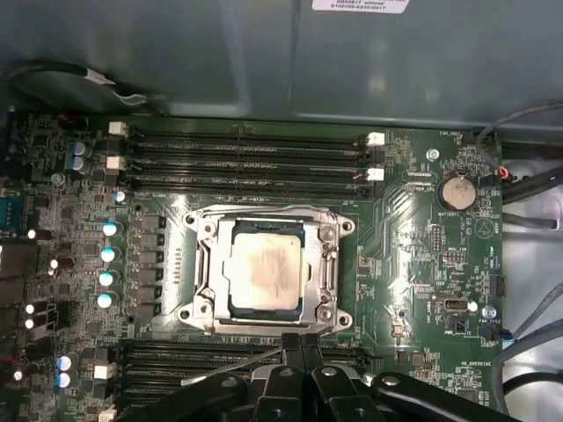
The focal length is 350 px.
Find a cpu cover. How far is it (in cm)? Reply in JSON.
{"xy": [330, 264], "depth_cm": 20.2}
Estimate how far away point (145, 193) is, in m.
0.209
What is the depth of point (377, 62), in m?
0.145
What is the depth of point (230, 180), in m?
0.210
